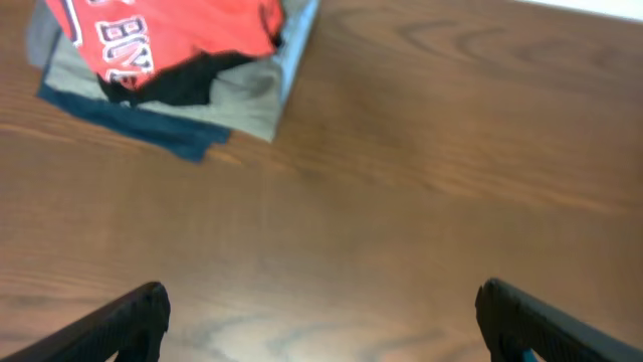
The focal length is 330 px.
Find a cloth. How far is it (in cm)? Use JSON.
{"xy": [135, 36], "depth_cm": 33.9}
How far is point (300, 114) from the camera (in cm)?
46.3
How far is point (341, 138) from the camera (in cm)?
46.1
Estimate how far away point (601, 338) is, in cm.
6.4
